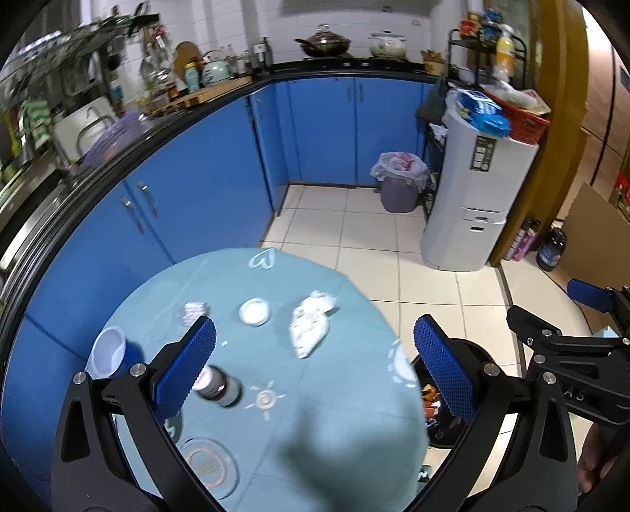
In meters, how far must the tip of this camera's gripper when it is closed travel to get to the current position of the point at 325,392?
0.176

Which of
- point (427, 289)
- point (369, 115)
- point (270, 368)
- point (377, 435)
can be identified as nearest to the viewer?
point (377, 435)

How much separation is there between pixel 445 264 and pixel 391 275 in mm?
278

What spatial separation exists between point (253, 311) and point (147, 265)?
0.402m

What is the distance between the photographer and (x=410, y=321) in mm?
921

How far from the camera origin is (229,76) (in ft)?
3.619

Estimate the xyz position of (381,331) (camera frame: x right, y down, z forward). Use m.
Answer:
(0.087, 0.102, 0.298)

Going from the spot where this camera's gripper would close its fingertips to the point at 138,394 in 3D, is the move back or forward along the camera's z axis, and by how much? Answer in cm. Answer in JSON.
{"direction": "back", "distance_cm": 8.0}

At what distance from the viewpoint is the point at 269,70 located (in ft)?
4.515

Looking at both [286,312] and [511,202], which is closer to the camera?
[286,312]

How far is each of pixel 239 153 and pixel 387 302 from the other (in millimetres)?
899

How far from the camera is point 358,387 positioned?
0.252 m

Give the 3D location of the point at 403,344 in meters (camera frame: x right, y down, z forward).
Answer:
(0.347, 0.355, 0.862)

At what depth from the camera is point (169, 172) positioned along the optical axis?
564mm

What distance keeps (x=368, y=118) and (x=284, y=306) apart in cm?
126.1

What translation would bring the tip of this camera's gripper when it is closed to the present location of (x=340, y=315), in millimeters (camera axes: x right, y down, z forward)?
(34, 49, 190)

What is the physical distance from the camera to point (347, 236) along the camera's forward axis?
50.96 inches

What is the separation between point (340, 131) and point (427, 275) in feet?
3.086

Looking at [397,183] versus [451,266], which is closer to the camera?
[451,266]

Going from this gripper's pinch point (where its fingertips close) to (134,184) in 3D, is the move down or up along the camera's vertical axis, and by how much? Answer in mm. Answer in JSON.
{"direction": "up", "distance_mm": 201}

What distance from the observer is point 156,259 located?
55.8 cm

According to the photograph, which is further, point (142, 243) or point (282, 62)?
point (282, 62)

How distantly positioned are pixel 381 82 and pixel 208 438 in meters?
1.488

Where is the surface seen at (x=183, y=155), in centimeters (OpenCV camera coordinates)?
(-39.1, -29.1, 60.8)

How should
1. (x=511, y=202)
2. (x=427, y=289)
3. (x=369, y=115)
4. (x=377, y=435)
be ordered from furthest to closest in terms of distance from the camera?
1. (x=369, y=115)
2. (x=427, y=289)
3. (x=511, y=202)
4. (x=377, y=435)

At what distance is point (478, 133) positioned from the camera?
0.572 meters

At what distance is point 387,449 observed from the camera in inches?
7.62
